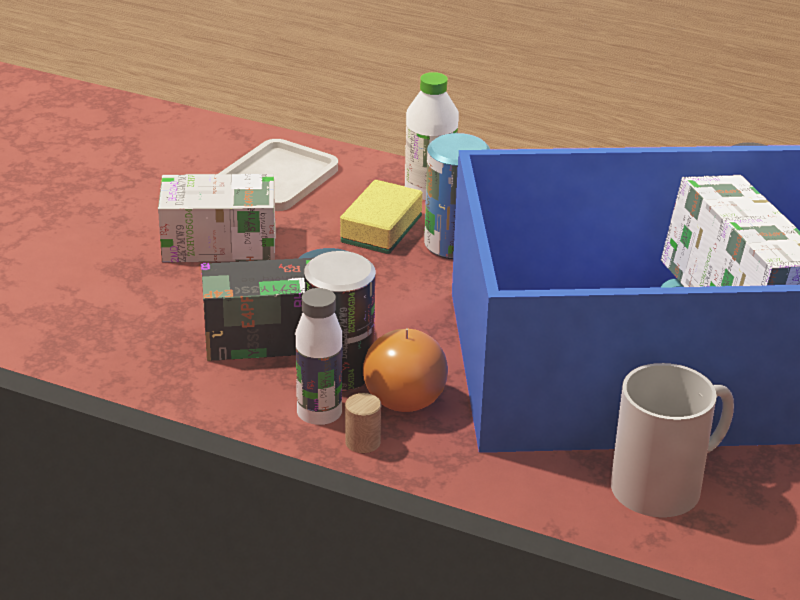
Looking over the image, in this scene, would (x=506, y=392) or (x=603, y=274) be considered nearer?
(x=506, y=392)

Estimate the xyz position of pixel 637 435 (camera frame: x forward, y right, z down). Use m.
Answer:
(1.371, 0.201, 0.114)

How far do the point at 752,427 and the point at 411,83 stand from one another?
7.211ft

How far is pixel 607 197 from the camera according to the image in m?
1.625

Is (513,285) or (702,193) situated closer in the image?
(702,193)

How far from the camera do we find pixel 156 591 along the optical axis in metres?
1.226

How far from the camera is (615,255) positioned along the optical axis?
1.665m

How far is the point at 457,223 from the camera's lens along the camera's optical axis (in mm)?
1618

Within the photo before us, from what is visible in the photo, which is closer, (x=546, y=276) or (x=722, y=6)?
(x=546, y=276)

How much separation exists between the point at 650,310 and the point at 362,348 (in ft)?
0.926

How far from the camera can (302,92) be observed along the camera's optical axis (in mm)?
3527

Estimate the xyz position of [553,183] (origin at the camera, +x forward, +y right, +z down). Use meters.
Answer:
(1.612, 0.152, -0.116)

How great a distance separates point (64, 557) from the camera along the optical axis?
4.107 feet

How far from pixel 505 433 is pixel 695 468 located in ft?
0.580

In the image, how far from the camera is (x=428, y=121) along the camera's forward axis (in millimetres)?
1794

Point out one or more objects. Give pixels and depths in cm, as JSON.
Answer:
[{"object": "bottle", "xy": [427, 126], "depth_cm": 179.6}, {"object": "mug", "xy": [664, 444], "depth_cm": 136.2}]

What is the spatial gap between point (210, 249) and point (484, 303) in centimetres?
41.9

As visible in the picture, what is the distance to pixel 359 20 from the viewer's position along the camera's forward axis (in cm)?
384.7
